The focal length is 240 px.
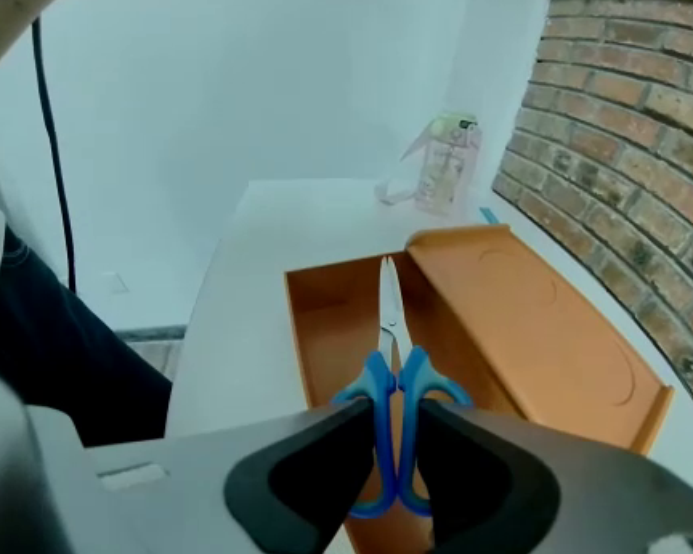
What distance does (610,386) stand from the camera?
0.327 ft

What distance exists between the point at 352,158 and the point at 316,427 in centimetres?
55.1

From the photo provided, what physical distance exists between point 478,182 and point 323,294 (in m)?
0.58

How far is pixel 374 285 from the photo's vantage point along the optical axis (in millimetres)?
243

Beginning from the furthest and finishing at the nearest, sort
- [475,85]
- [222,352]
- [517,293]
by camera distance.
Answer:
[475,85] → [222,352] → [517,293]

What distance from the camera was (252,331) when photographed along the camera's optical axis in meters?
0.23

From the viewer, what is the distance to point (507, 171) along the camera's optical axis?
50.7 cm

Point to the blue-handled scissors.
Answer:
[398, 415]

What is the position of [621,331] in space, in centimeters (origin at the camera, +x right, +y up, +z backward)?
(40.5, -8.3, -21.1)

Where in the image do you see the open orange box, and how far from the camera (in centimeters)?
[324,344], 21.7 centimeters

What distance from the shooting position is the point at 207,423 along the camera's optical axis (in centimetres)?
16.7

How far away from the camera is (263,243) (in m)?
0.34

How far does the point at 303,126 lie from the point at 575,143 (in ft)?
1.84

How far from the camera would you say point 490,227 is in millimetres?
232

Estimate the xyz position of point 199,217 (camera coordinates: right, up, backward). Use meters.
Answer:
(-0.386, 0.152, -0.603)

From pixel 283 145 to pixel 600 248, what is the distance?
0.67 metres

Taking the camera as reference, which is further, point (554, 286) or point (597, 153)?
point (597, 153)

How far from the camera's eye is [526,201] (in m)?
0.46

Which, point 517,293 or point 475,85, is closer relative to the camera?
point 517,293
